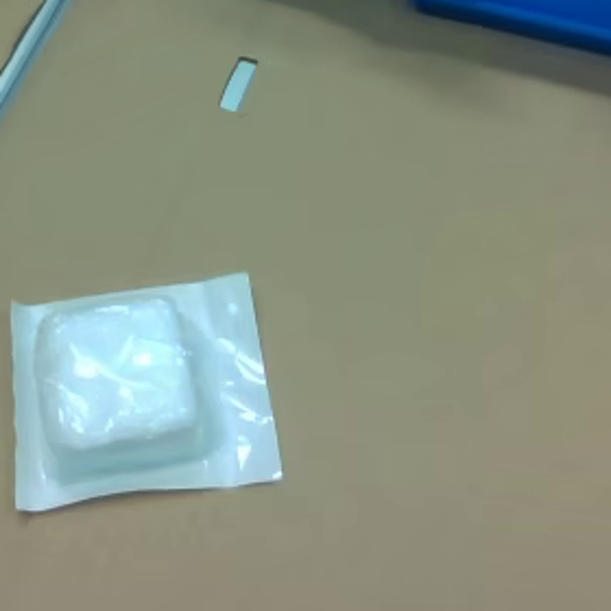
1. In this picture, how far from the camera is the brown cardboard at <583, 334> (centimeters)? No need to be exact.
47cm
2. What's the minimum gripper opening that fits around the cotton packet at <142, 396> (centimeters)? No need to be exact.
8cm
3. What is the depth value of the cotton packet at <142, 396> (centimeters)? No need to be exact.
43cm
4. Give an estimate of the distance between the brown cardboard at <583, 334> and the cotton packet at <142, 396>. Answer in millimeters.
158mm
